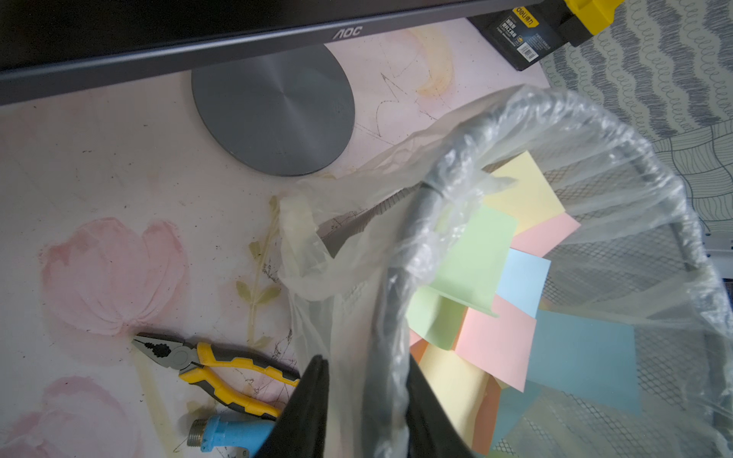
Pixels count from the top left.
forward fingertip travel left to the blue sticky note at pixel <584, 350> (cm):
7.0
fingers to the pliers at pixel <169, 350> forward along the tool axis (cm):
10.6
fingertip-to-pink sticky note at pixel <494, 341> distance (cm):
13.3
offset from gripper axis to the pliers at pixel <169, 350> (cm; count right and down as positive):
-18.4, 12.4
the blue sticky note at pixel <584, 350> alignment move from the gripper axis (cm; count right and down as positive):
16.8, 7.9
